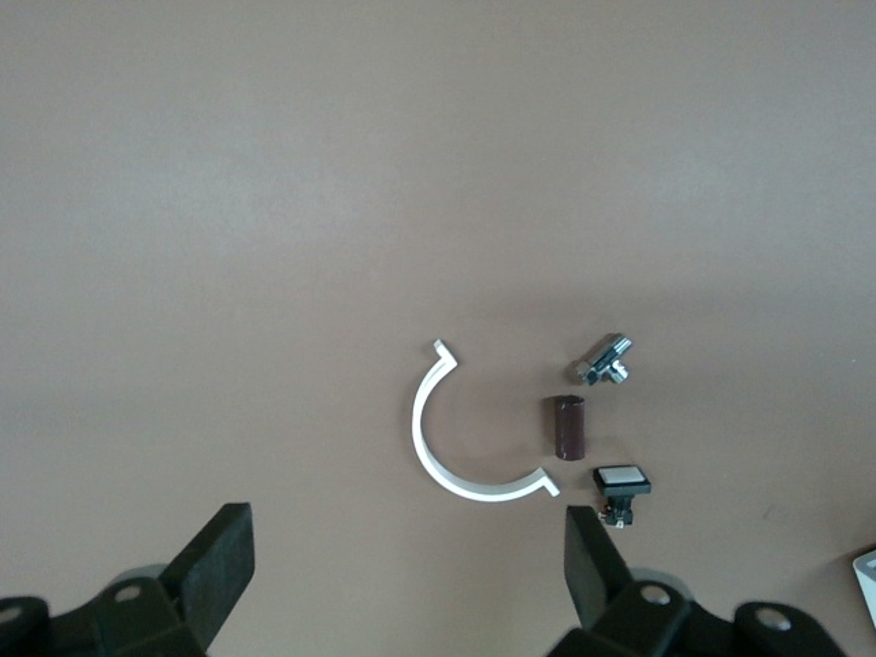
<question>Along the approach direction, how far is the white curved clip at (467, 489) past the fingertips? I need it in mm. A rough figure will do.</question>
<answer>370</answer>
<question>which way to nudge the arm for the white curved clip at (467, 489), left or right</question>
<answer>right</answer>
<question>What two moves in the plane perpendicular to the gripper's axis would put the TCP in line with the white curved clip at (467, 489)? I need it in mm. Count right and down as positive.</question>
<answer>(35, 129)</answer>
